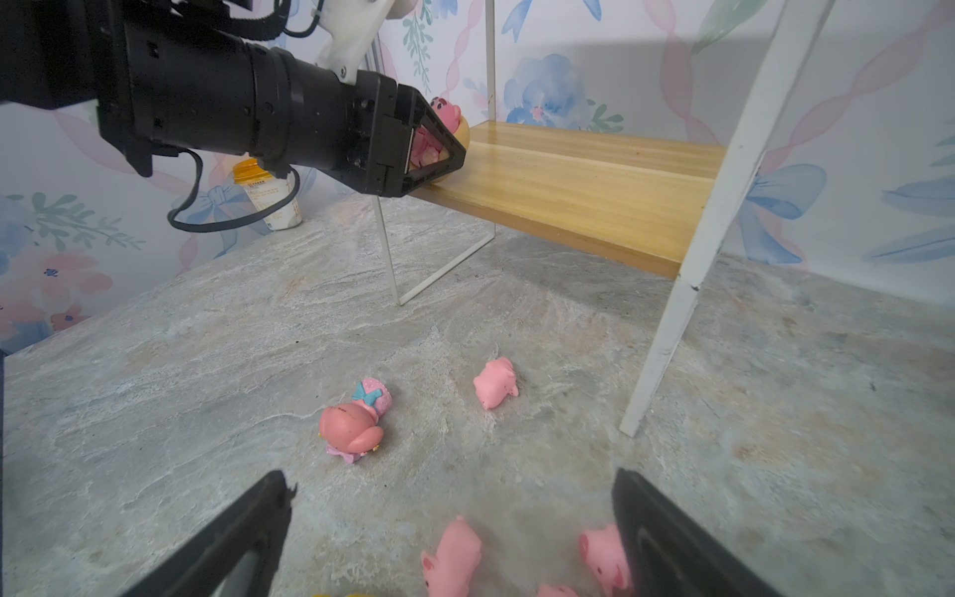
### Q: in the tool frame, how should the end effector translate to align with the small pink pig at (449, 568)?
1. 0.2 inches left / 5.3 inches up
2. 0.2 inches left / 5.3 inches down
2

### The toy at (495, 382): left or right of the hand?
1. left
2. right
2

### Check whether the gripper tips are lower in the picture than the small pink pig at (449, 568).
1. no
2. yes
1

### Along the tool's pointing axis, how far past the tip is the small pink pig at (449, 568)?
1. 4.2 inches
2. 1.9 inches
2

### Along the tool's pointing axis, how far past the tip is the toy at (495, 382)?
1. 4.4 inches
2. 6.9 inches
2

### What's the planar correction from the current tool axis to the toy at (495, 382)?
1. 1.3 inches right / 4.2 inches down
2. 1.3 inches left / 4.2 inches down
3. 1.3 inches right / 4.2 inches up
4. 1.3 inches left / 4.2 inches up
1

